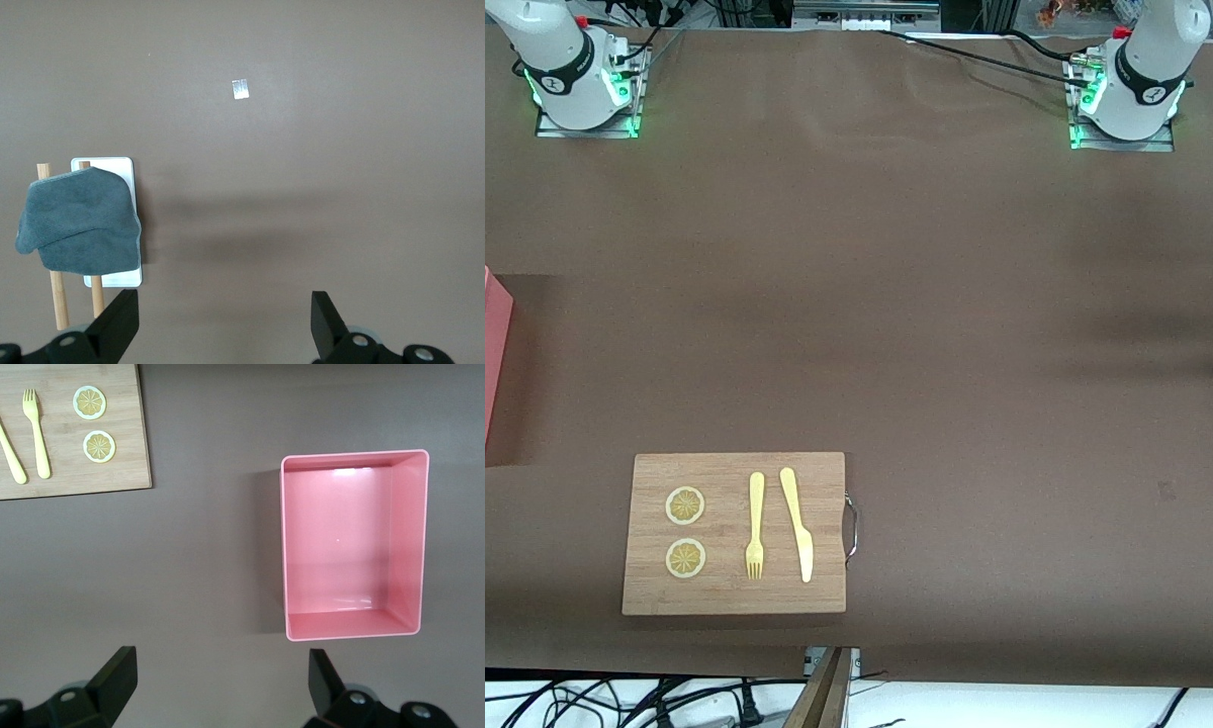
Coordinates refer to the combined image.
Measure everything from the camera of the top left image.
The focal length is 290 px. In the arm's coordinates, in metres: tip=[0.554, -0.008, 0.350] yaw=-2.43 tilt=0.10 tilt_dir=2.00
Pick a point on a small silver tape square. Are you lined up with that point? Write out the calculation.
Small silver tape square: at (241, 89)
Going straight down, the gripper lands at: (244, 182)
Error right in the image ≈ -0.003 m
Error up in the image ≈ 0.159 m
Image right, in the arm's axes = (cos(yaw), sin(yaw)) = (cos(-2.43), sin(-2.43)) = (-0.757, -0.653)
Image up, in the arm's axes = (-sin(yaw), cos(yaw)) = (0.653, -0.757)
Move = error right · image right + error up · image up = -0.003 · (-0.757, -0.653) + 0.159 · (0.653, -0.757) = (0.106, -0.118) m
Goal = tip + move = (0.554, -0.008) + (0.106, -0.118) = (0.660, -0.126) m
Length of the move = √(0.106² + (-0.118)²) = 0.159 m
Lined up (within 0.02 m)? 0.159 ≥ 0.02, so no
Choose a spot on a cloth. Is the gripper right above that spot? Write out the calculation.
Cloth: at (79, 223)
Going straight down, the gripper lands at: (244, 182)
Error right in the image ≈ -0.222 m
Error up in the image ≈ -0.028 m
Image right, in the arm's axes = (cos(yaw), sin(yaw)) = (cos(-2.43), sin(-2.43)) = (-0.757, -0.653)
Image up, in the arm's axes = (-sin(yaw), cos(yaw)) = (0.653, -0.757)
Move = error right · image right + error up · image up = -0.222 · (-0.757, -0.653) + (-0.028) · (0.653, -0.757) = (0.150, 0.166) m
Goal = tip + move = (0.554, -0.008) + (0.150, 0.166) = (0.704, 0.158) m
Length of the move = √(0.150² + 0.166²) = 0.224 m
Lined up (within 0.02 m)? 0.224 ≥ 0.02, so no
